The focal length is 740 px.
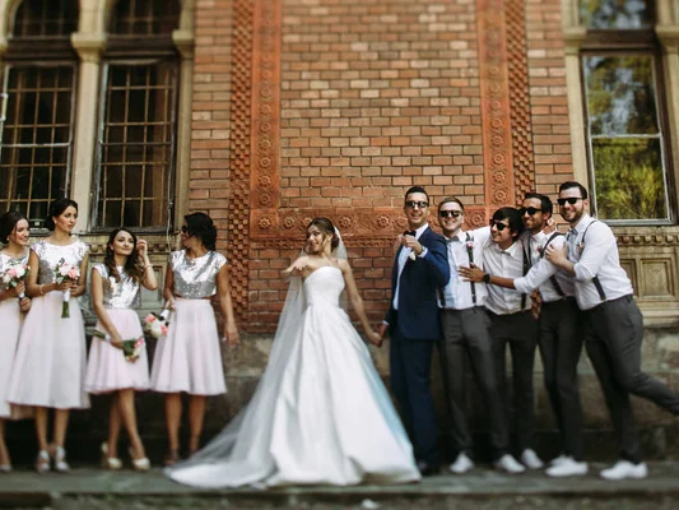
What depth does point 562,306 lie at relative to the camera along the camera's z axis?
224 inches

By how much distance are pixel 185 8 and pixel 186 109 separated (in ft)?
3.78

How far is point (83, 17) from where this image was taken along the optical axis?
7.92m

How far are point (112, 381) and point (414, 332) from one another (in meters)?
2.38

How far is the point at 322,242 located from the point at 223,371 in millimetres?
1493

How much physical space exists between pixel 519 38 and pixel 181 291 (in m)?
4.23

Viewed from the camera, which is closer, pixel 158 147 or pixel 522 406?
pixel 522 406

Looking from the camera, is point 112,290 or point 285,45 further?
point 285,45

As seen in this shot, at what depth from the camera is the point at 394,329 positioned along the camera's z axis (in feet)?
19.6

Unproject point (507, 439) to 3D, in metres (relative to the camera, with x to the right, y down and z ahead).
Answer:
(1.28, 1.40, 5.67)

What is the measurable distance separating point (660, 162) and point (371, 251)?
3174 mm

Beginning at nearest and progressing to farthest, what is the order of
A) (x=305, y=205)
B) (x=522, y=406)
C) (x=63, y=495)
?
(x=63, y=495), (x=522, y=406), (x=305, y=205)

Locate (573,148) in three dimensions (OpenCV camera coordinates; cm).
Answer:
(237, -107, 754)

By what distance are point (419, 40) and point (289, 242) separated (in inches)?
97.1

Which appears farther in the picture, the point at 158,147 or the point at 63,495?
the point at 158,147

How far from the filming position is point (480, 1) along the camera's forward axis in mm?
7599

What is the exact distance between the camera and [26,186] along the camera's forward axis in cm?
765

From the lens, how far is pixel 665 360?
6.62 m

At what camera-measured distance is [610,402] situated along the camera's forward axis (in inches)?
218

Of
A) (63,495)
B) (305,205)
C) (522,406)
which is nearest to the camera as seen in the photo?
(63,495)

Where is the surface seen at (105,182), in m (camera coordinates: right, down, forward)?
(-2.43, -0.74, 7.64)

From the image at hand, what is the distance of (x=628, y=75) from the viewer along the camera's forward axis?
7.88 meters

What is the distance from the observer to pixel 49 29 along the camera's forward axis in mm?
8113
